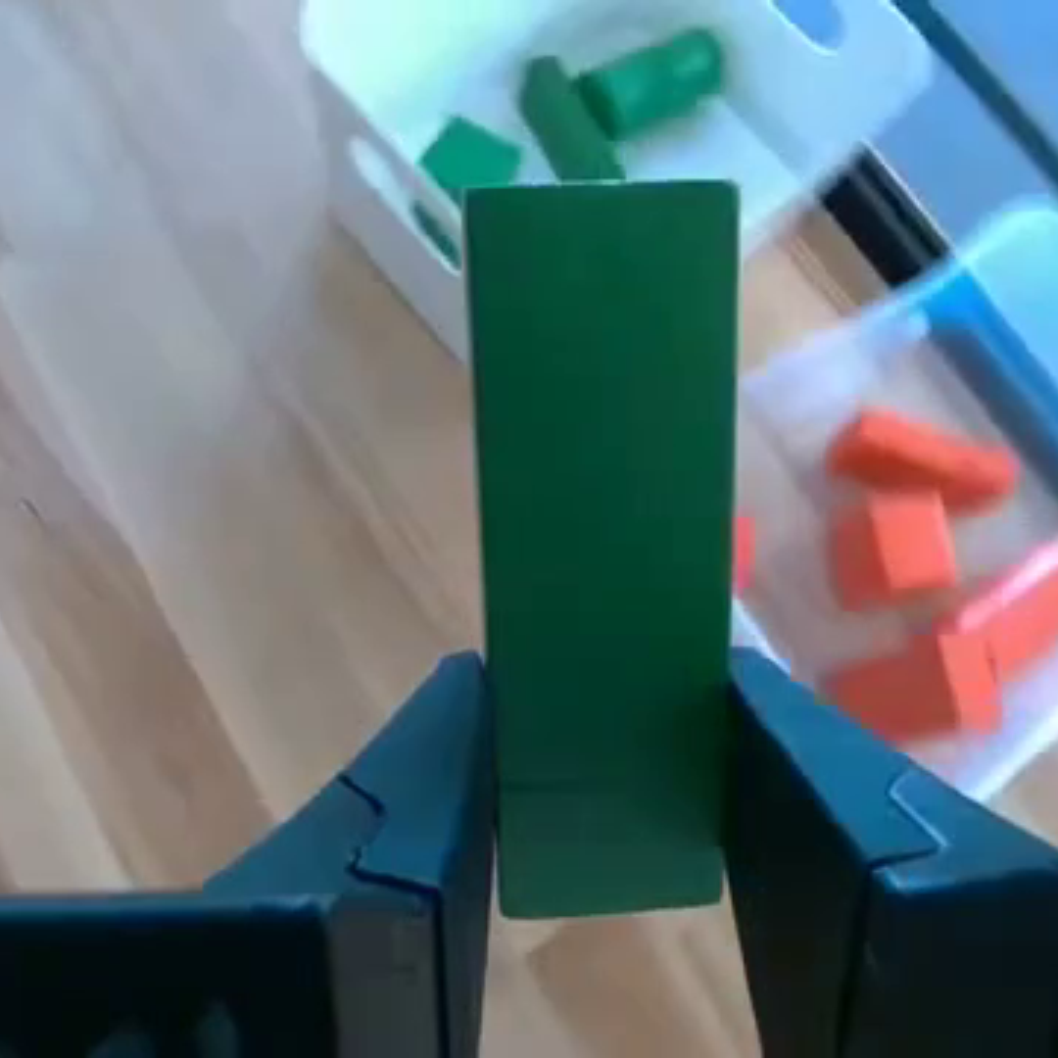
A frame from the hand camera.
The longest side of the green bar at column 606, row 530 is approximately 7cm.
